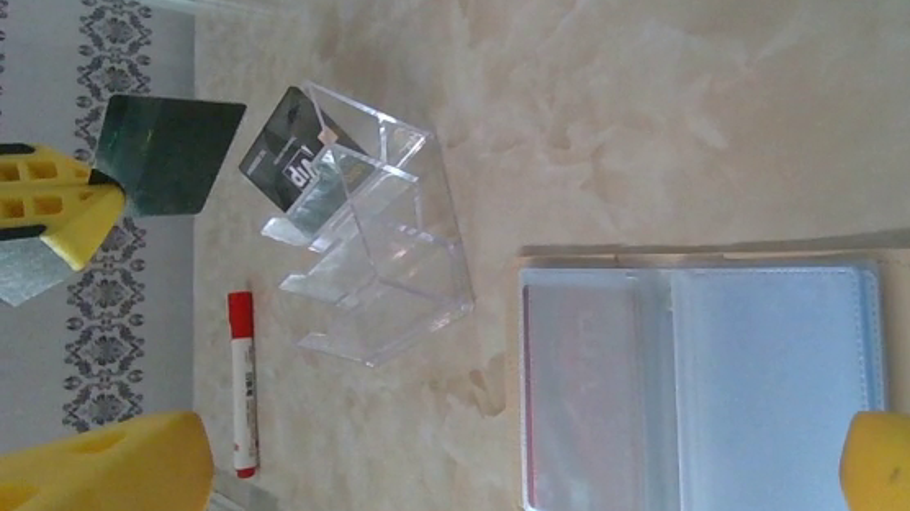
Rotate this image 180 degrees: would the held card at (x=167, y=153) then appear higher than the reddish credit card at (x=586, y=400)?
no
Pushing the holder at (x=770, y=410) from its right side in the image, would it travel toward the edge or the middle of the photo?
the middle
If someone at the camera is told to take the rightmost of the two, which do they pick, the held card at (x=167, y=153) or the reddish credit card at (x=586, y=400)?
the reddish credit card
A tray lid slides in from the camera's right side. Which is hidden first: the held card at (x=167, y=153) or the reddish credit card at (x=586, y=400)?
the reddish credit card
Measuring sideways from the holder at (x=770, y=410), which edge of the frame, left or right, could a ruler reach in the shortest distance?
right
